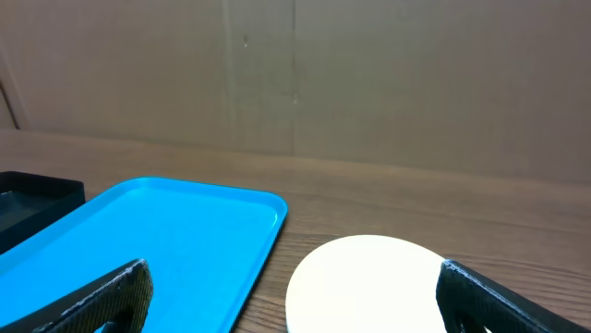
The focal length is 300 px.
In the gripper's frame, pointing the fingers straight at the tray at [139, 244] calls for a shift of 20.0 centimetres to the left and 18.3 centimetres down.
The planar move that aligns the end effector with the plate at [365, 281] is 7.7 centimetres to the right and 17.8 centimetres down.
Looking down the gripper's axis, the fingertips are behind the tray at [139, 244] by 23.6 centimetres.
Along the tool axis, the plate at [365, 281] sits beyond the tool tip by 17.2 centimetres.
